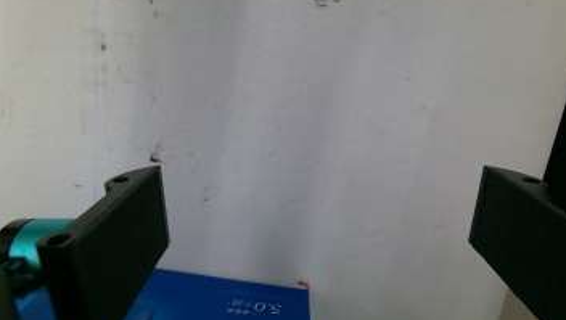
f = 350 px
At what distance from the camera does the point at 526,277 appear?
8 cm.
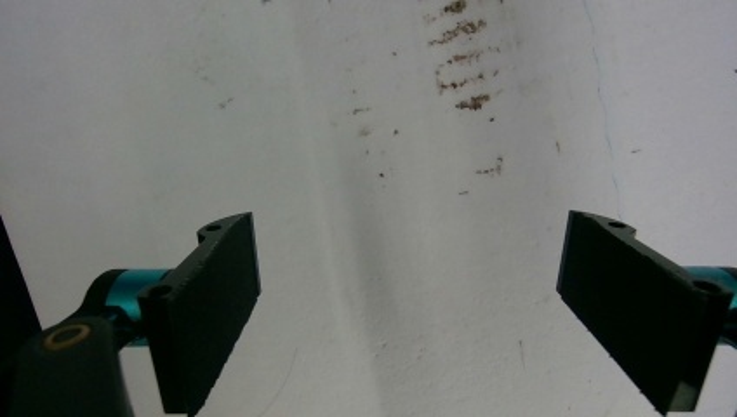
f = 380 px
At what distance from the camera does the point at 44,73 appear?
18 cm.
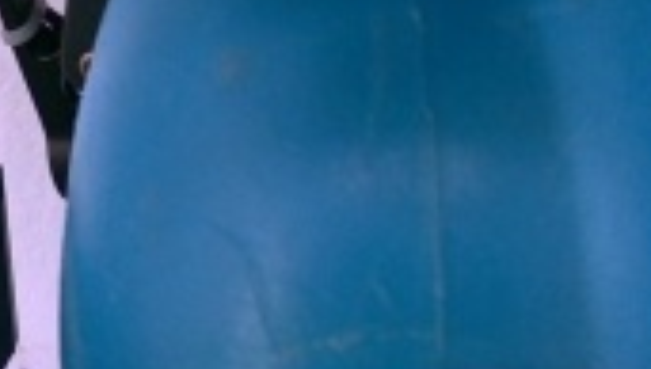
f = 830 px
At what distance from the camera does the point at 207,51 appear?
6 cm.
